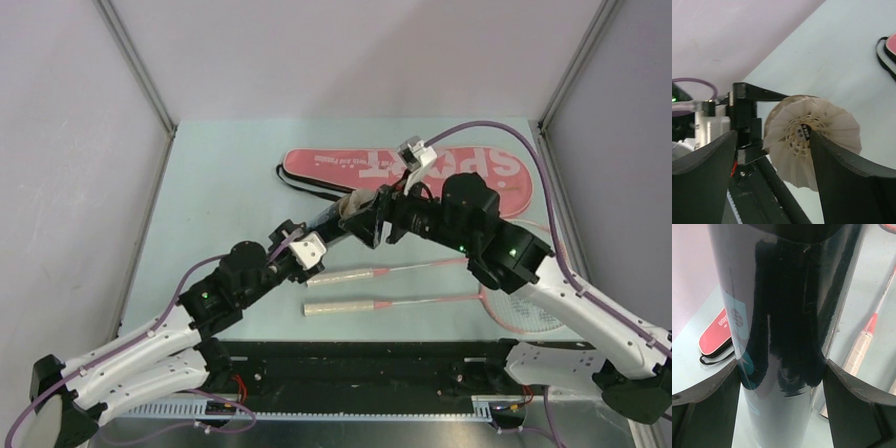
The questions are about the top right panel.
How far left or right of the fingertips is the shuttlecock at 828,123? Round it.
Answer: right 5 cm
